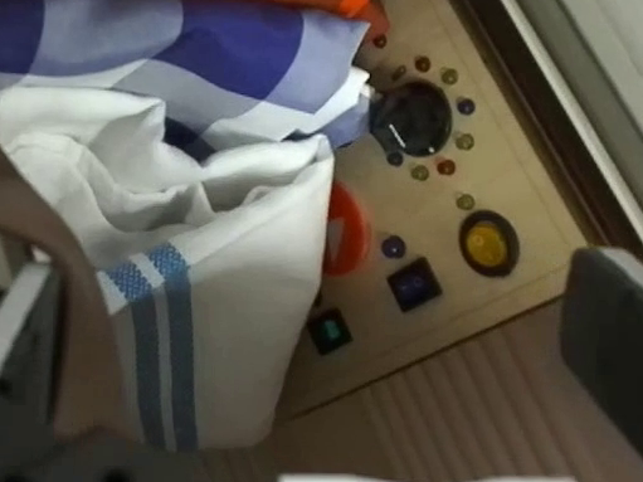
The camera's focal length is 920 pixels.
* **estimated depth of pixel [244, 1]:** 11.1 inches.
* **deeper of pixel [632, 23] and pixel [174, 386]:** Pixel [174, 386].
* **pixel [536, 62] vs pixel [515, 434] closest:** Pixel [536, 62].
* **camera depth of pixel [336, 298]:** 14.9 inches.
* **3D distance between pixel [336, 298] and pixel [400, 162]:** 2.6 inches.
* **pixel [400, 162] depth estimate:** 13.5 inches.
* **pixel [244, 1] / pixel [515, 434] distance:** 7.5 inches.
